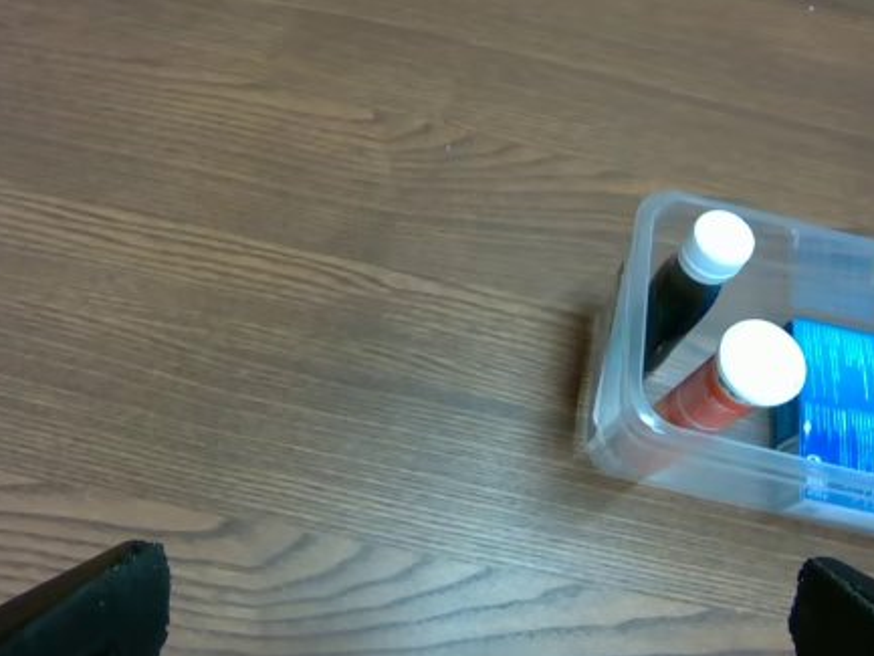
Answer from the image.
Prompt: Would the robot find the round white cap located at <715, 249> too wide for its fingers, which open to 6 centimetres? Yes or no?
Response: No

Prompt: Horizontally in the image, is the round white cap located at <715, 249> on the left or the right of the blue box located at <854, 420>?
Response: left

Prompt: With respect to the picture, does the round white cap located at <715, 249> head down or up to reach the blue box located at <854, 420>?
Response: down

